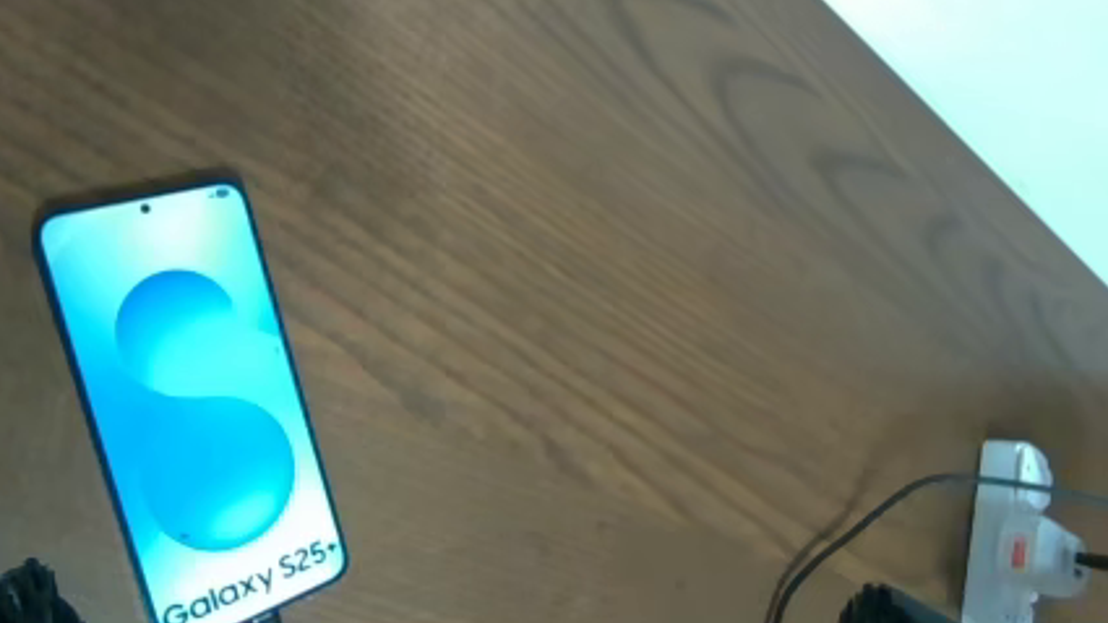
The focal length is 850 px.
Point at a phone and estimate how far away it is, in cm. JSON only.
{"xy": [152, 264], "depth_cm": 29.5}
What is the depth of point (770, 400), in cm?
49.7
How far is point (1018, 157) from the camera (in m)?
0.652
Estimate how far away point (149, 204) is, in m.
0.296
